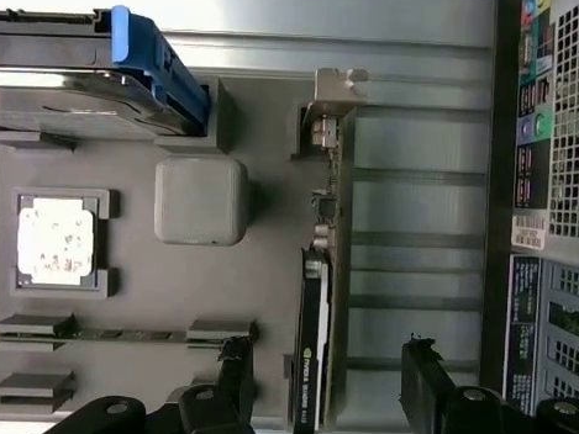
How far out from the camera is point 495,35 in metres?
0.281

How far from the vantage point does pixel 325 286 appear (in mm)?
223

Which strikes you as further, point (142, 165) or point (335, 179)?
point (142, 165)

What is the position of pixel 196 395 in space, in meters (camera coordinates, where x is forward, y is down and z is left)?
(0.103, 0.038, 0.019)

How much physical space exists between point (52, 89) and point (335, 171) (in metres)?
0.124

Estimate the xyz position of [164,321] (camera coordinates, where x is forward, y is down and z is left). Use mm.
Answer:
(300, 64, 76)

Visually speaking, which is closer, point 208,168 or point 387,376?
point 208,168

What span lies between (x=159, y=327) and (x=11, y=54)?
0.192m

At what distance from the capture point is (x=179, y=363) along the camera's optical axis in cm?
30.0

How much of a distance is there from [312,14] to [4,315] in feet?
0.869

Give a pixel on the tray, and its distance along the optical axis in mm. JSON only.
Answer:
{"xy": [264, 278], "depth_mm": 299}

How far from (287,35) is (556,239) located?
193 millimetres

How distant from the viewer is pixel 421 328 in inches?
12.01

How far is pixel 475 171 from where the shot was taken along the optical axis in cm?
30.0

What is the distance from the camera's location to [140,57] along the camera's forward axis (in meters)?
0.143

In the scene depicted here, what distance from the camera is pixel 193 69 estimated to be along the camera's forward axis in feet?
0.993

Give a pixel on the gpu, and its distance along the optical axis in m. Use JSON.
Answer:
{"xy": [312, 364], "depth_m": 0.225}

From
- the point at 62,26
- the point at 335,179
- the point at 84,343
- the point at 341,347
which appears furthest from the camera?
the point at 341,347

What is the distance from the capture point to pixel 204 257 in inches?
11.75
